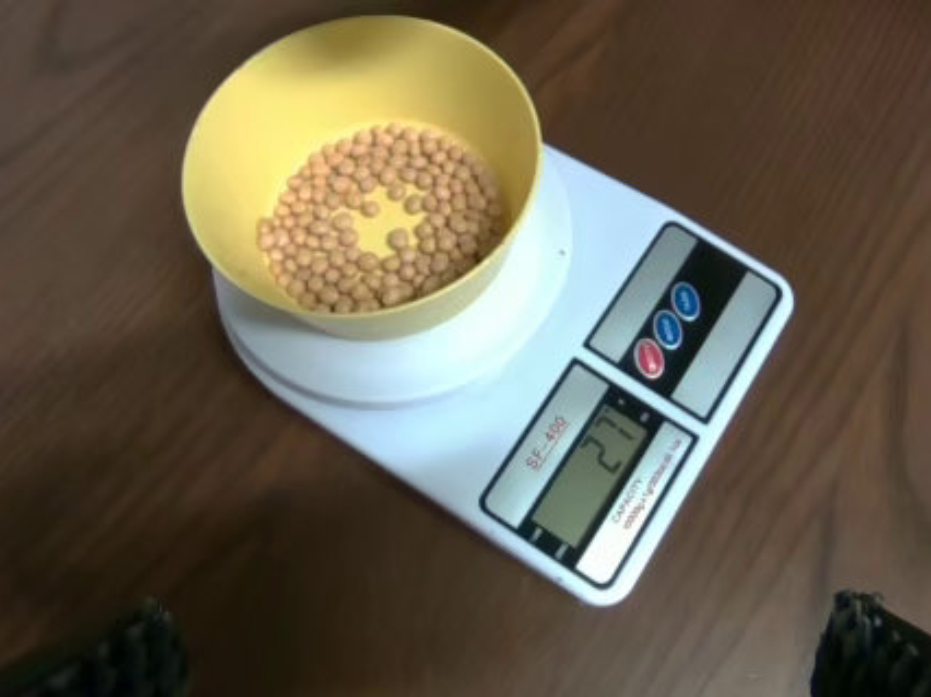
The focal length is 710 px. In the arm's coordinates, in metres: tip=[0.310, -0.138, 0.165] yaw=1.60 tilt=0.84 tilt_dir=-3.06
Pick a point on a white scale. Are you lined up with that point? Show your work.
White scale: pixel (540, 411)
Going straight down, the gripper lands at: (531, 668)
Gap right in the image: about 0.005 m
Gap up in the image: about 0.089 m
Image right, in the arm's axes = (cos(yaw), sin(yaw)) = (cos(1.60), sin(1.60)) = (-0.029, 1.000)
Image up, in the arm's axes = (-sin(yaw), cos(yaw)) = (-1.000, -0.029)
Move = gap right * image right + gap up * image up = 0.005 * (-0.029, 1.000) + 0.089 * (-1.000, -0.029) = (-0.089, 0.002) m
New position = tip + move = (0.310, -0.138) + (-0.089, 0.002) = (0.221, -0.136) m
Distance to move = sqrt((-0.089)^2 + 0.002^2) = 0.089 m
Lined up (within 0.02 m)? 0.089 >= 0.02, so no
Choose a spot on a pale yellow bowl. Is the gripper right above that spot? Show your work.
Pale yellow bowl: pixel (361, 73)
Going straight down, the gripper lands at: (531, 668)
Gap right in the image: about -0.061 m
Gap up in the image: about 0.209 m
Image right, in the arm's axes = (cos(yaw), sin(yaw)) = (cos(1.60), sin(1.60)) = (-0.029, 1.000)
Image up, in the arm's axes = (-sin(yaw), cos(yaw)) = (-1.000, -0.029)
Move = gap right * image right + gap up * image up = -0.061 * (-0.029, 1.000) + 0.209 * (-1.000, -0.029) = (-0.207, -0.067) m
New position = tip + move = (0.310, -0.138) + (-0.207, -0.067) = (0.103, -0.205) m
Distance to move = sqrt((-0.207)^2 + (-0.067)^2) = 0.218 m
Lined up (within 0.02 m)? 0.218 >= 0.02, so no
